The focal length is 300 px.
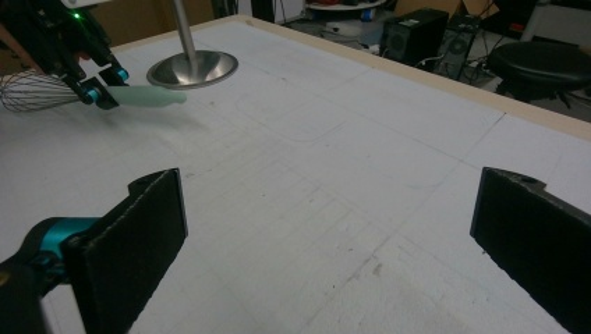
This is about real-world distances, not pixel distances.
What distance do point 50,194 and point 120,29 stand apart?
3.305 ft

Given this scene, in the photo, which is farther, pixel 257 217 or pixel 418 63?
pixel 418 63

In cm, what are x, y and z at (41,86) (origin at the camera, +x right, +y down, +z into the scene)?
(-39.2, -12.5, 46.4)

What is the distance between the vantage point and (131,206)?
6.9 cm

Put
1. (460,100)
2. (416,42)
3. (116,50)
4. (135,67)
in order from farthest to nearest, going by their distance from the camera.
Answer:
(416,42), (116,50), (135,67), (460,100)

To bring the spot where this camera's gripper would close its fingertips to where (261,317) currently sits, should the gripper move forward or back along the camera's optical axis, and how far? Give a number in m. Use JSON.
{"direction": "forward", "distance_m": 0.082}

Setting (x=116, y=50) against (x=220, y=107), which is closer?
(x=220, y=107)

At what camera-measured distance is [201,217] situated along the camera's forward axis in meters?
0.26

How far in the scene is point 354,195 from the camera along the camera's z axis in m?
0.27

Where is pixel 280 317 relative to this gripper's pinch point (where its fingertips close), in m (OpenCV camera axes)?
(-0.018, 0.088, 0.081)

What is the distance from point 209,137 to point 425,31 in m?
1.55

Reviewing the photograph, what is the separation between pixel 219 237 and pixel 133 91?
0.743ft

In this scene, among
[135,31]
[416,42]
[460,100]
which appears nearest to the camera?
[460,100]

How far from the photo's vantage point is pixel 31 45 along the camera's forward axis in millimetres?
305

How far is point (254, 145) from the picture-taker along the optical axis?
13.21 inches

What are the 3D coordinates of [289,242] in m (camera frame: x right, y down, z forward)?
(-0.004, 0.059, 0.236)

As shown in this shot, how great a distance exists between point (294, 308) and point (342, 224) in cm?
7.8

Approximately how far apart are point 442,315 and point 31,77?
65.5 cm

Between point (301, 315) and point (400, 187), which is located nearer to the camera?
point (301, 315)

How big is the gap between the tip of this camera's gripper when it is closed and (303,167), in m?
0.19

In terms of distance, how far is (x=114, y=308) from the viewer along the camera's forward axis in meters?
0.06

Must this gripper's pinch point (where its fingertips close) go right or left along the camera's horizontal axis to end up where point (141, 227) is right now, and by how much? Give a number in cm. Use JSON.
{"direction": "left", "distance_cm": 4.5}

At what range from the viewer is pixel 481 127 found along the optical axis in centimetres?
34.2

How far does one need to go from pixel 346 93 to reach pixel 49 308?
0.38m

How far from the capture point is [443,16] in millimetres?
1565

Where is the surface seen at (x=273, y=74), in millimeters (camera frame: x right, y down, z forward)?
(-32, -147, 475)

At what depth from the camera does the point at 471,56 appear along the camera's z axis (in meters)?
1.69
